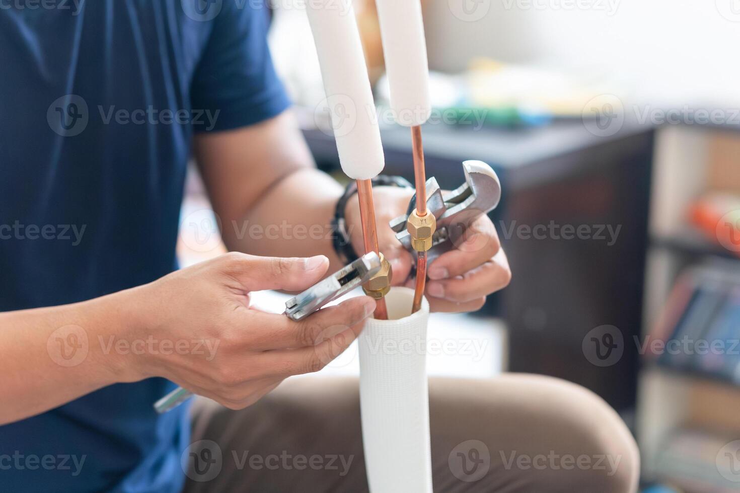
Along its longest axis, the black bracelet seen at (x=342, y=222) measures 92mm.
Side to side, the width of the second adjustable wrench seen at (x=453, y=208) is about 53mm.
To fit around the second copper pipe seen at (x=371, y=233), the fingers should spread 11mm.
Of the black bracelet seen at (x=342, y=222) and the second adjustable wrench seen at (x=453, y=208), the more distant from the viewpoint is the black bracelet.
